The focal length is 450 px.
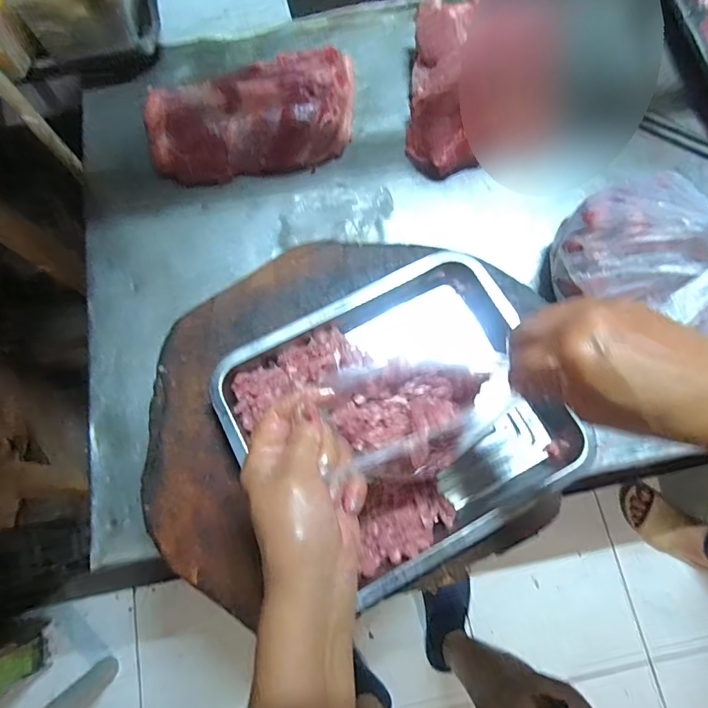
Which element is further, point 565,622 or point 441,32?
point 565,622

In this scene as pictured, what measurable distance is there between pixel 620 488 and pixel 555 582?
286mm

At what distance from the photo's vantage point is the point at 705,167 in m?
0.662

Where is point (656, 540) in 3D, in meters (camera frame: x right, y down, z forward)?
(0.735, 0.454, 1.100)

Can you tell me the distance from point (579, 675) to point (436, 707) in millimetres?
355

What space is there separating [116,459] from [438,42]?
2.324 feet

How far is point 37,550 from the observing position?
1069 mm

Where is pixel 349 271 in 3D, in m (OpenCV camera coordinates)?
(-0.005, -0.094, 0.520)

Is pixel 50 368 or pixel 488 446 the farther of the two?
pixel 50 368

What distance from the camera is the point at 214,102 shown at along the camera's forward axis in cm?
64.2

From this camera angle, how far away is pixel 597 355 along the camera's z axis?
0.247m

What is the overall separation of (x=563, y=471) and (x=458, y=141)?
0.448 meters

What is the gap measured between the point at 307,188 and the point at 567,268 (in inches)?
14.32

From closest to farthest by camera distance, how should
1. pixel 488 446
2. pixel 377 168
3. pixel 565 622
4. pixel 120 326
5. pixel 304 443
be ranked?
pixel 304 443 < pixel 488 446 < pixel 120 326 < pixel 377 168 < pixel 565 622

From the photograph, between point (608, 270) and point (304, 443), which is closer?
point (304, 443)

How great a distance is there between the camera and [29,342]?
3.888ft

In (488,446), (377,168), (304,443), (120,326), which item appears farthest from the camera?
(377,168)

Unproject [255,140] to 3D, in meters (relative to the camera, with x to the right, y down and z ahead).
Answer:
(-0.136, -0.294, 0.622)

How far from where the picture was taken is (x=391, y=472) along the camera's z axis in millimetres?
348

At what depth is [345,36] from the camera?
728 mm

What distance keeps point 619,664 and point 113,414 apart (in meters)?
1.254

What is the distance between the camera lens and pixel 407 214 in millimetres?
659

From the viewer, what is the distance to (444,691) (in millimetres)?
1019
